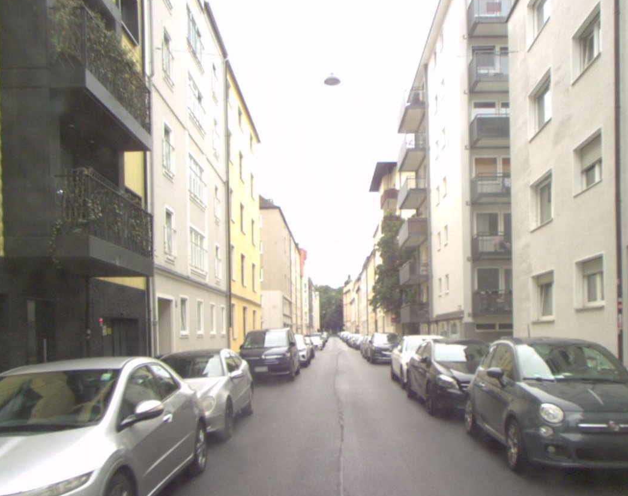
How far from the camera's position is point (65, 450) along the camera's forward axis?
3.86 meters

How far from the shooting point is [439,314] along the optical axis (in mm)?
33274

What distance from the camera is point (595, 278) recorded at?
1295 centimetres

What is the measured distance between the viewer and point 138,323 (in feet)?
51.5

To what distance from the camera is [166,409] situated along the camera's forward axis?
18.2ft

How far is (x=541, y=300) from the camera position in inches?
659

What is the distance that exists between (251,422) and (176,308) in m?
9.61

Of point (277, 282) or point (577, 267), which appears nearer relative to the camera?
point (577, 267)

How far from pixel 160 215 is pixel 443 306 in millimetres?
19067

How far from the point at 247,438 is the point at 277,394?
6.25 m

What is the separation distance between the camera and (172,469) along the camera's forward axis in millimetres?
5087

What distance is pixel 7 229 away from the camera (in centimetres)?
967

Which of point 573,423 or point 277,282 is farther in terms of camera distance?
point 277,282

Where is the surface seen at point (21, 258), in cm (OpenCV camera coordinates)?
(-491, 24, 957)

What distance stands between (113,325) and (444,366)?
8.94 meters

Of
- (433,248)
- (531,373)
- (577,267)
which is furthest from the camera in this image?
(433,248)

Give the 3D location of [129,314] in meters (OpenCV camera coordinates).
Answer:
(-4.98, 1.89, 15.04)

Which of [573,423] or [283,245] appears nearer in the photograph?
[573,423]

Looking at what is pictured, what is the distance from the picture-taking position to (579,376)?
280 inches

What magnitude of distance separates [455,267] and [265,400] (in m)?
17.5

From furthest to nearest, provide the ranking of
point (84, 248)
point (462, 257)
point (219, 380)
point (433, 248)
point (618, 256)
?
point (433, 248), point (462, 257), point (618, 256), point (219, 380), point (84, 248)

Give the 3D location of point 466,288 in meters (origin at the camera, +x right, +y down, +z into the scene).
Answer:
(7.60, 2.07, 26.79)

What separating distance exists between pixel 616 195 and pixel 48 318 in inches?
473
